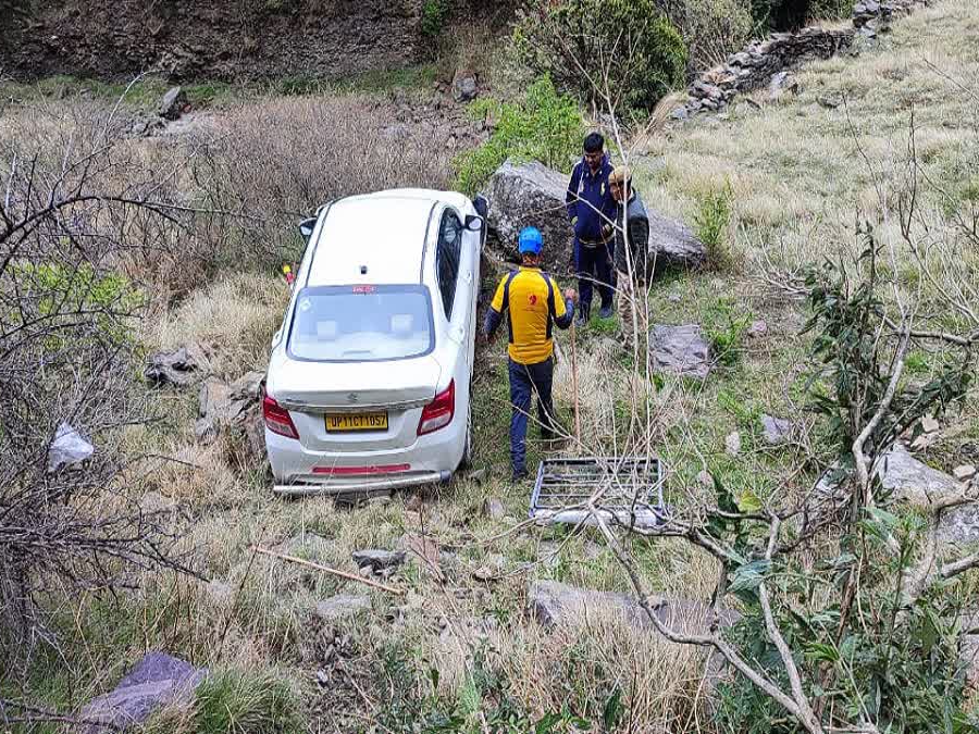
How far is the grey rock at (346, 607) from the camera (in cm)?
489.5
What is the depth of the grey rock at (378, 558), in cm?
558.2
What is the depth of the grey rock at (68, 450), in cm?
423.8
